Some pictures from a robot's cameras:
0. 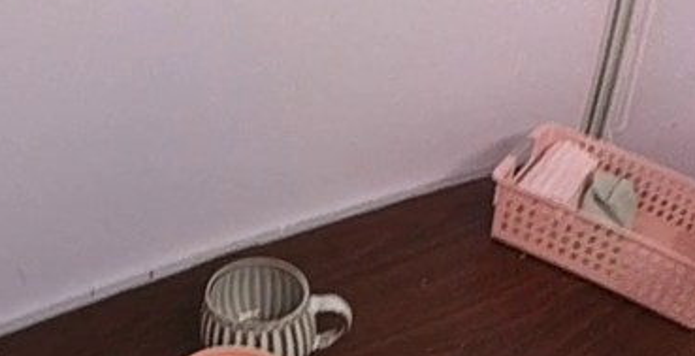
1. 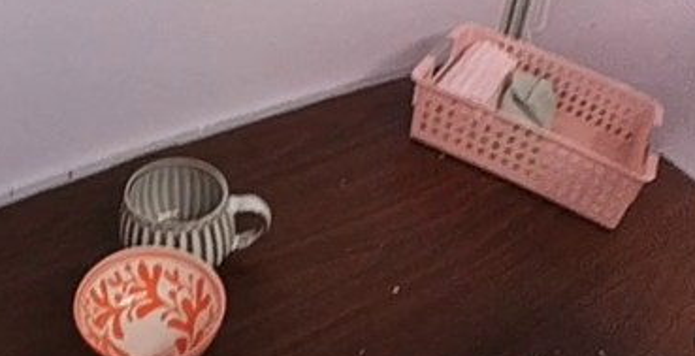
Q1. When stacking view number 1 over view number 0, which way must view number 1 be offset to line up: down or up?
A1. down

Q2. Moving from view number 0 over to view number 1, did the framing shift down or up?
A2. down

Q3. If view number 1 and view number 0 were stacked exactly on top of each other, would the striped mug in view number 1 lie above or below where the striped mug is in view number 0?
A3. above

